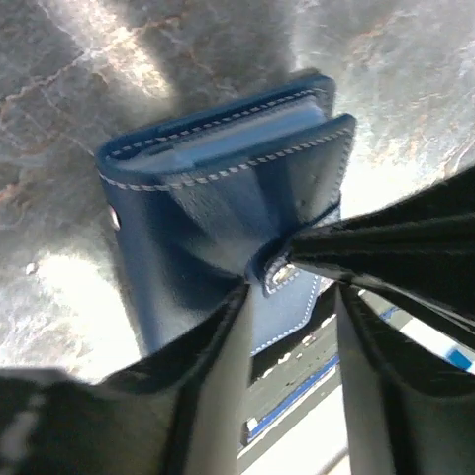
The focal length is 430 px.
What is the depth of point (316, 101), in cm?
12.9
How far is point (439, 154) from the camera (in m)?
0.216
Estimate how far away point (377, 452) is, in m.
0.091
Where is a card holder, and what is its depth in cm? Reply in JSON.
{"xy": [223, 177], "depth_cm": 10.7}
